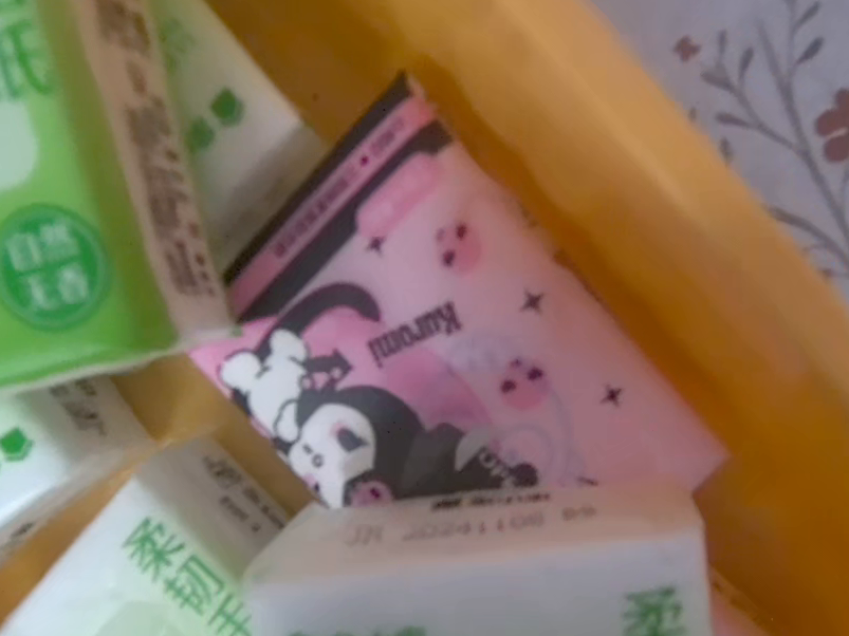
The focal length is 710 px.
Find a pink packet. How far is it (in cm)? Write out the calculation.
Position in the image: (429, 363)
Endpoints: (312, 487), (565, 267)
Size in pixels = sqrt((565 - 312)^2 + (487 - 267)^2) = 335 px
Physical size: about 5.0 cm
Distance from the camera = focal length * physical size / size in pixels = 710 * 5.0 / 335 = 10.6 cm
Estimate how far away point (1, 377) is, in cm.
7.8
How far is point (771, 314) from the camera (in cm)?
7.0
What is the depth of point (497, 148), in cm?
11.0
